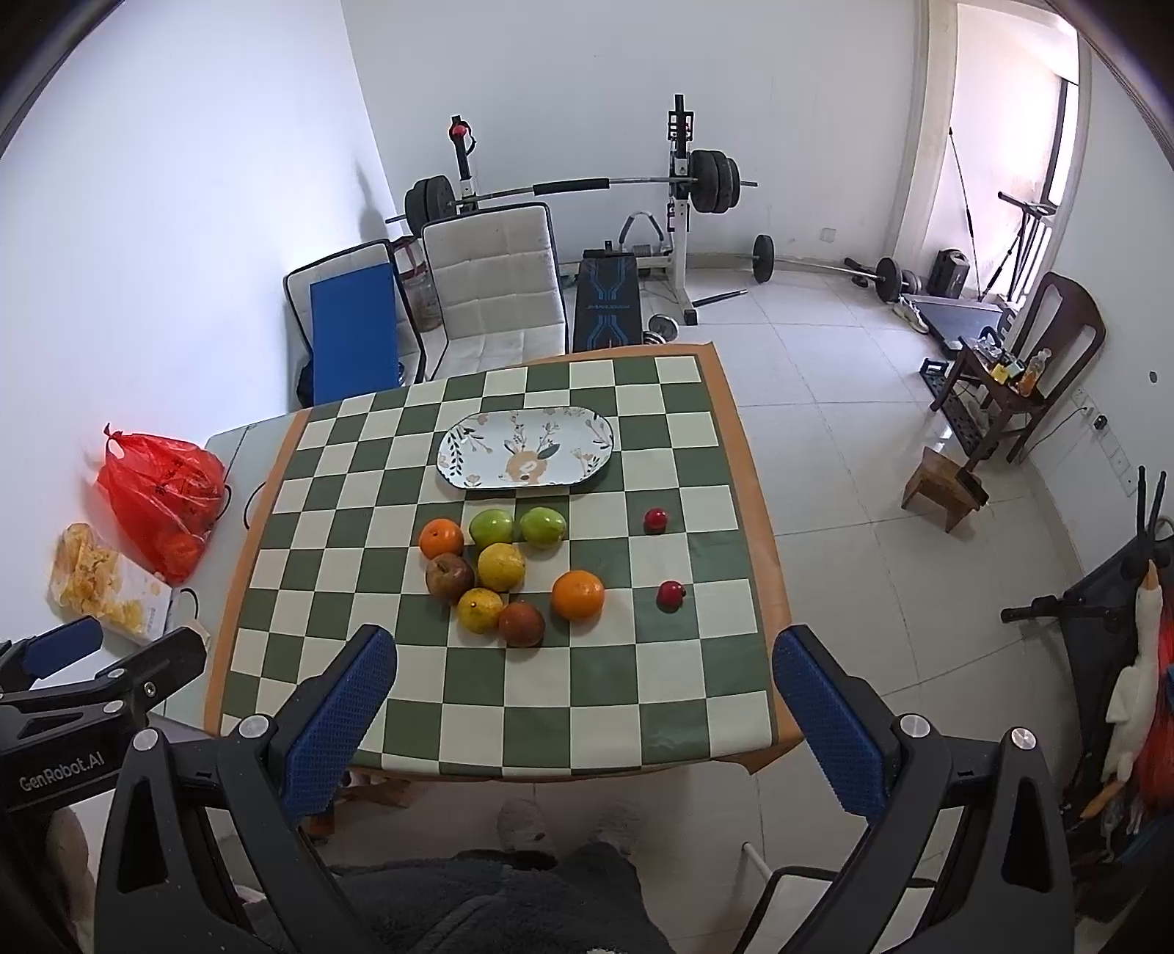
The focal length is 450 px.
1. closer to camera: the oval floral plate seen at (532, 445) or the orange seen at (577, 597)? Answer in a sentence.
Comparing the oval floral plate seen at (532, 445) and the orange seen at (577, 597), the smaller distance from the camera belongs to the orange.
